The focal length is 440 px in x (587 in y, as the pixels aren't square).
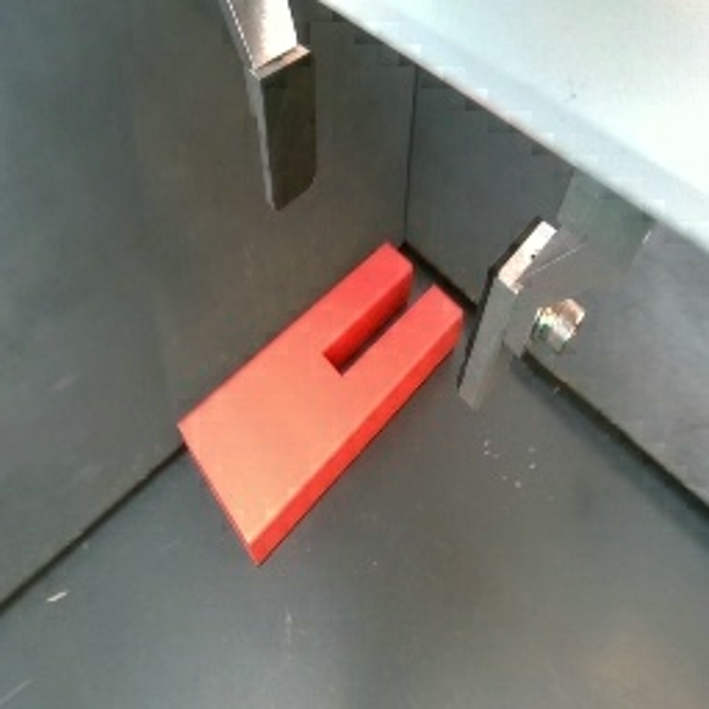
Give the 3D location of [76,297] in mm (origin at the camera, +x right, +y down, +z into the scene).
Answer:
(-127, -21, 202)

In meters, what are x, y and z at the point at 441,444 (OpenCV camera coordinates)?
(0.053, 0.036, 0.239)

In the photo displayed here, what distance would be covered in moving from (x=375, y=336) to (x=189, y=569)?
0.466ft

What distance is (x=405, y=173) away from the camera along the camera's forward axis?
297mm

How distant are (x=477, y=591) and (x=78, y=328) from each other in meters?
0.21

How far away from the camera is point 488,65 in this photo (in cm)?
7.3

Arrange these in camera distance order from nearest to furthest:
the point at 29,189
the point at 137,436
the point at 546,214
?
the point at 29,189
the point at 137,436
the point at 546,214

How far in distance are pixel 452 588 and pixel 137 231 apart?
201 millimetres

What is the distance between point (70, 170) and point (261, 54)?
0.11 meters

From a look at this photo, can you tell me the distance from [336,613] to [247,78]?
0.562ft

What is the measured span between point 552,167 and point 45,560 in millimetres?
307

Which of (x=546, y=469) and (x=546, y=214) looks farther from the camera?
(x=546, y=214)

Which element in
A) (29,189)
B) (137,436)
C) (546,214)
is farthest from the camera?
(546,214)

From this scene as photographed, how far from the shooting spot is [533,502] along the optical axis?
22.3 centimetres

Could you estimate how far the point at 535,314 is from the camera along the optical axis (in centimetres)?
11.2

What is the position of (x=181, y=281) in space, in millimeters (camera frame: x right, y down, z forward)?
(-86, -30, 225)

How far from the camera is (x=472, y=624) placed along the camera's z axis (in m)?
0.20

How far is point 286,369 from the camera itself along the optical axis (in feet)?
0.76

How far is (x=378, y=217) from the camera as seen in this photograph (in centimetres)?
28.8

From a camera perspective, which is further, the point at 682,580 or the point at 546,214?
the point at 546,214

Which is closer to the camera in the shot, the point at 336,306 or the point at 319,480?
the point at 319,480

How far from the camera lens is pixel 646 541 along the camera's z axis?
0.21 metres

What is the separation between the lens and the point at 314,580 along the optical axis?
20.5 centimetres
